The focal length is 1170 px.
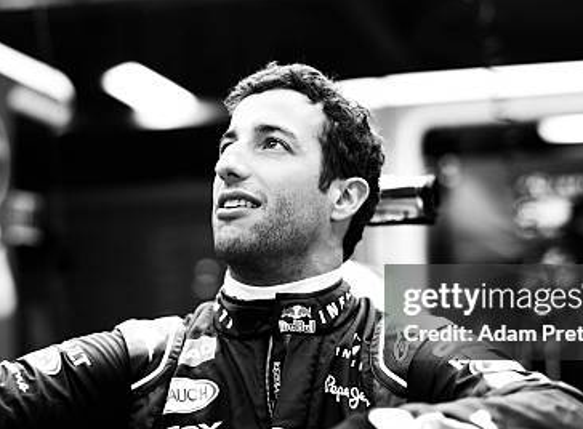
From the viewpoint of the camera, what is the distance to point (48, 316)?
92.8 inches

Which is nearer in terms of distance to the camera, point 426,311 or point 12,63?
point 426,311

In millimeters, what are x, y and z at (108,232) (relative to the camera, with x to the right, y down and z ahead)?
(-401, 40, 2554)

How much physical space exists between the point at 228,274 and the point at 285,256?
123 mm

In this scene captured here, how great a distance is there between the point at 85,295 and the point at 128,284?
0.40ft

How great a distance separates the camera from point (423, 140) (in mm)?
2153

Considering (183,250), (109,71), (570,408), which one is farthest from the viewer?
(109,71)

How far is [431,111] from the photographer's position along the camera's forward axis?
86.0 inches

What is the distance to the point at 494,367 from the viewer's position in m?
1.95

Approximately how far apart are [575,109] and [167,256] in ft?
2.69

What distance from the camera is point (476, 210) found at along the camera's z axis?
2.20 m

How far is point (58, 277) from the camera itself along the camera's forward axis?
2.48 meters

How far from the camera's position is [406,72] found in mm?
2199

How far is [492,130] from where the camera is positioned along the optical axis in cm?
220

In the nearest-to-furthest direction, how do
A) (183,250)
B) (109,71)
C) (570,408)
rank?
(570,408) < (183,250) < (109,71)

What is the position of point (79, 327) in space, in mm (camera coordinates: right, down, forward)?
(-401, 213, 2209)

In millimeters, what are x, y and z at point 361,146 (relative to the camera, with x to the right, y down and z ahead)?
(125, -122, 2083)

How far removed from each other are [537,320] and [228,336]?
0.54 m

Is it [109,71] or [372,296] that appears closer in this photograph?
[372,296]

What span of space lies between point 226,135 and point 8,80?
33.5 inches

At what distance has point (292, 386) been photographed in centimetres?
199

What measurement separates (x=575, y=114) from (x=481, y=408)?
66 cm

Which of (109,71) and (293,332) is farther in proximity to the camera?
(109,71)
